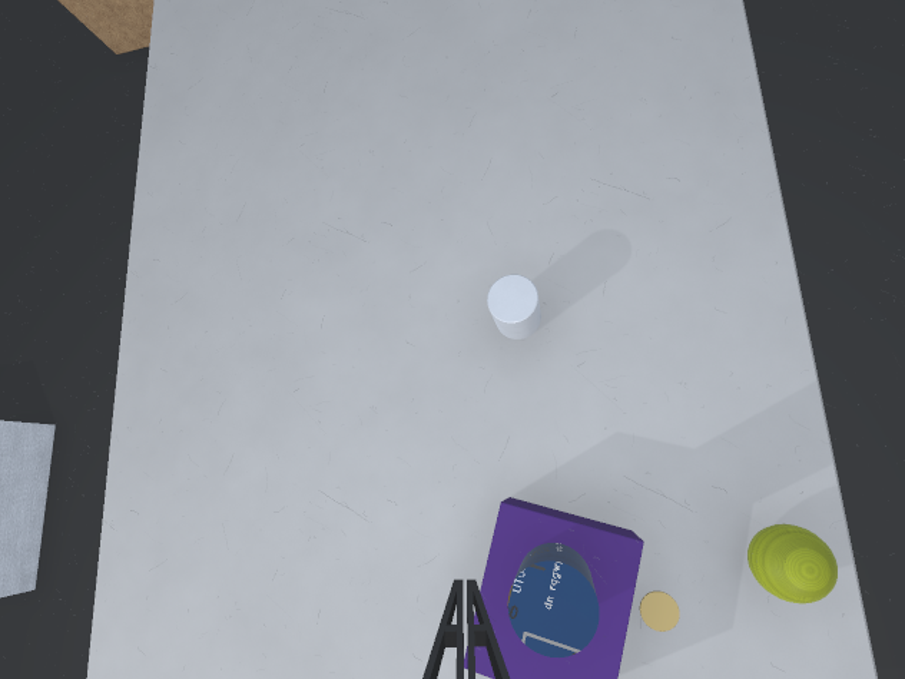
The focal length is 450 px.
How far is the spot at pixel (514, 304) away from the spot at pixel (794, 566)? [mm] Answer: about 202 mm
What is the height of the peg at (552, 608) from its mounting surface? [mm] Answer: about 49 mm
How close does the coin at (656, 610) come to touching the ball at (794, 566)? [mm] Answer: about 45 mm
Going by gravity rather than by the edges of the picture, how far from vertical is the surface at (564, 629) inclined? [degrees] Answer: about 90 deg
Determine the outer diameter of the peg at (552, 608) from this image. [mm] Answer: about 39 mm
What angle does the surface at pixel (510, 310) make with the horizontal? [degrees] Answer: about 0 deg
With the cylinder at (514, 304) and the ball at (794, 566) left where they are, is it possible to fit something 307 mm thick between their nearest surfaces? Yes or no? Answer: no
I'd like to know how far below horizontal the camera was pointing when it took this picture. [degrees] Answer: about 69 deg
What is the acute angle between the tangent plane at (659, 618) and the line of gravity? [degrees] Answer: about 90 deg
